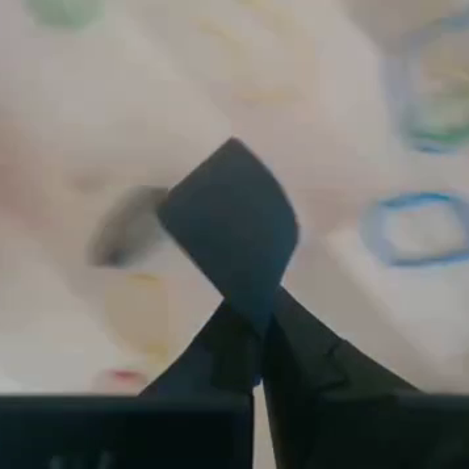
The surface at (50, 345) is 0.000 m above the work surface.
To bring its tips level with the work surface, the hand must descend 0.152 m.
